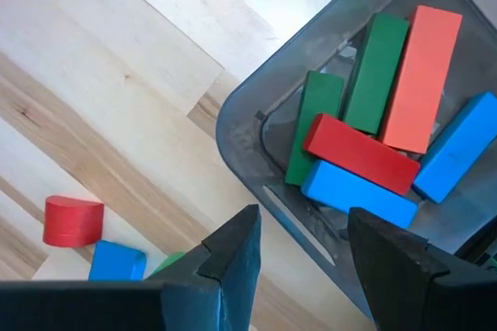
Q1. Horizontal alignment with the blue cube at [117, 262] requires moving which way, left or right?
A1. Left.

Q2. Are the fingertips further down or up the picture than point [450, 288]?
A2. Up.

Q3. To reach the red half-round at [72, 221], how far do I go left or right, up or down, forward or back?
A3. Left: 0.151 metres, down: 0.050 metres, forward: 0.080 metres.

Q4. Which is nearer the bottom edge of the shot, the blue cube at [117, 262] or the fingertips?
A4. The blue cube at [117, 262].

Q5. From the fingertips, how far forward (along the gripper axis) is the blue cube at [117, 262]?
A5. Around 0.071 metres.

